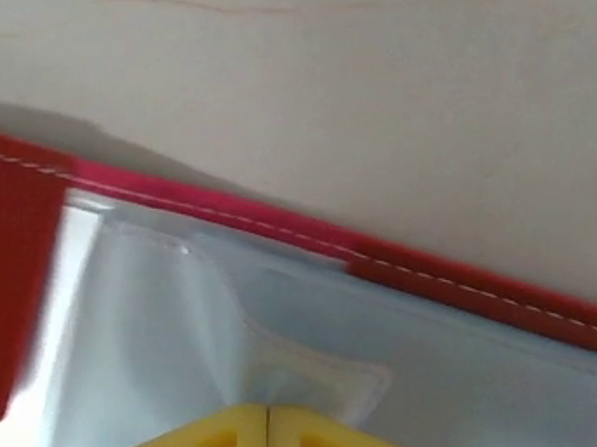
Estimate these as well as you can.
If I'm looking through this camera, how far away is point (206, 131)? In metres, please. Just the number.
0.100

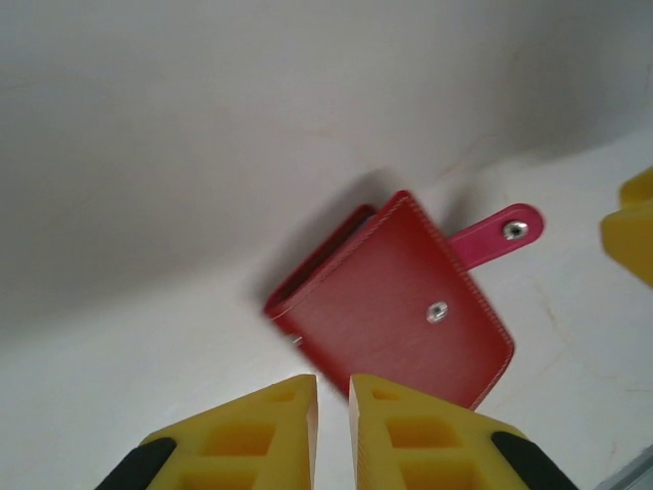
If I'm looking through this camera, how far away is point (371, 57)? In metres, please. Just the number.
0.185

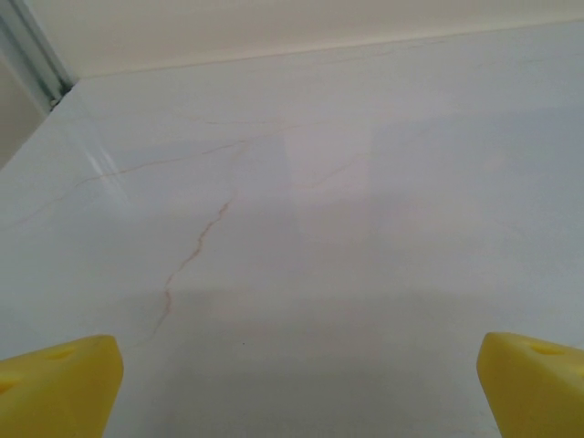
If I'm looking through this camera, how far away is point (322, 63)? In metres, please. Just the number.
0.356

